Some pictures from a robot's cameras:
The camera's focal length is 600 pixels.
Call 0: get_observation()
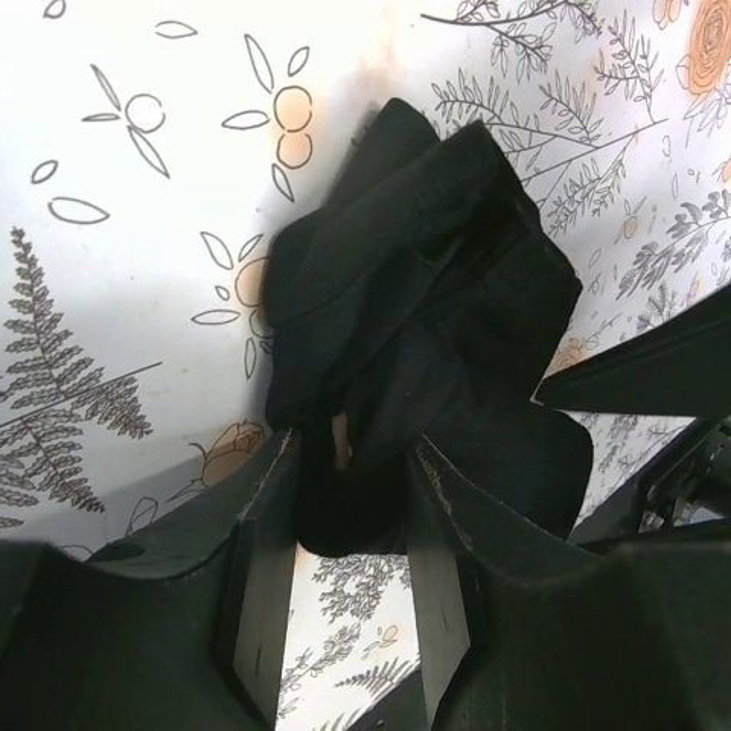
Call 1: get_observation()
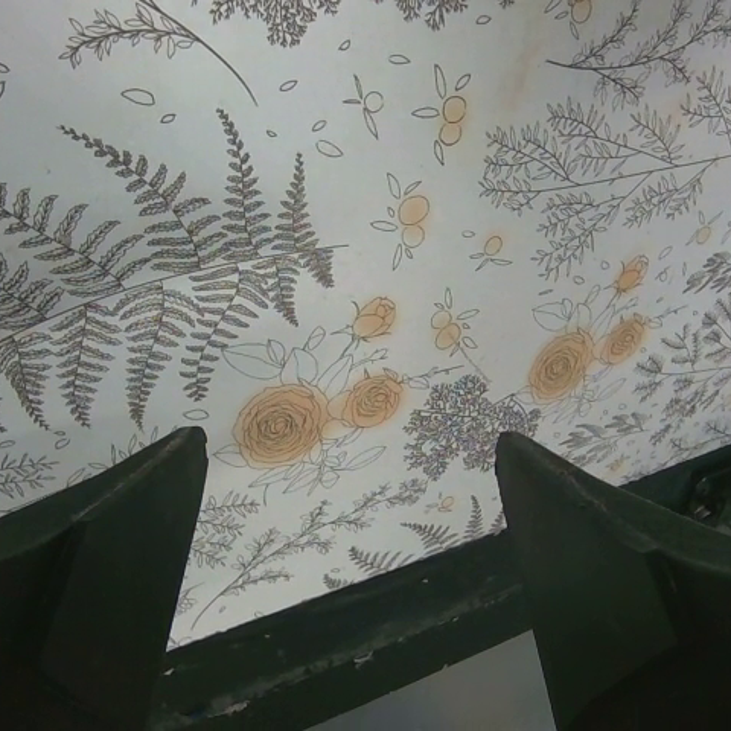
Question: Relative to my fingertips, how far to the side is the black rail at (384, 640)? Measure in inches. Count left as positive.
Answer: -0.7

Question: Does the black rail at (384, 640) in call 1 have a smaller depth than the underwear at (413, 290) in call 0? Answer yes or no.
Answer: no

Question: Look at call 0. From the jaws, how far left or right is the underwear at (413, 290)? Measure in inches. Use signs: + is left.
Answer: -0.6

